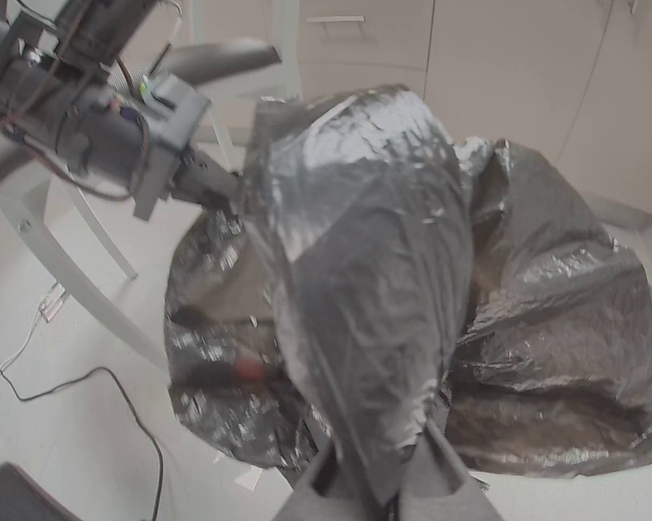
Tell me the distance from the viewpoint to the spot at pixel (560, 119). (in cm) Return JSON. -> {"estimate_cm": 44.9}
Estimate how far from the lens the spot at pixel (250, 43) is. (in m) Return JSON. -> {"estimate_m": 0.295}
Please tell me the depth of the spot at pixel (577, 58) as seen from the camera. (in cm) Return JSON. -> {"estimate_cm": 33.5}
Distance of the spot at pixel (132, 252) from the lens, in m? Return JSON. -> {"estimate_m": 0.721}
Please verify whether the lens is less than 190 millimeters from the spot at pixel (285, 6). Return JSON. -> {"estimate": false}
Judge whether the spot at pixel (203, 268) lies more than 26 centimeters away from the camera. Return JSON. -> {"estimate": false}
